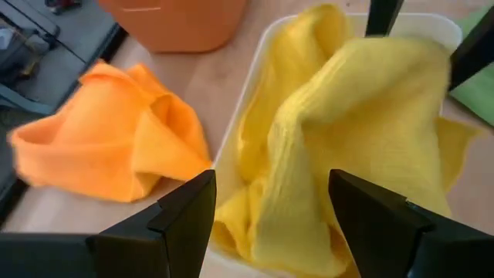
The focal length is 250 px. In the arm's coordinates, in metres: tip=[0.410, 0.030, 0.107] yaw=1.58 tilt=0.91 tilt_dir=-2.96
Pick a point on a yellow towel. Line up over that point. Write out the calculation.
Yellow towel: pixel (340, 154)
Going straight down, the gripper lands at: (272, 185)
Error right in the image ≈ 0.031 m
Error up in the image ≈ 0.012 m
Image right, in the arm's axes = (cos(yaw), sin(yaw)) = (cos(1.58), sin(1.58)) = (-0.009, 1.000)
Image up, in the arm's axes = (-sin(yaw), cos(yaw)) = (-1.000, -0.009)
Move = error right * image right + error up * image up = 0.031 * (-0.009, 1.000) + 0.012 * (-1.000, -0.009) = (-0.012, 0.031) m
New position = tip + move = (0.410, 0.030) + (-0.012, 0.031) = (0.398, 0.061) m
Length of the move = sqrt((-0.012)^2 + 0.031^2) = 0.033 m
Lined up before the move (within 0.02 m)? 0.033 >= 0.02, so no
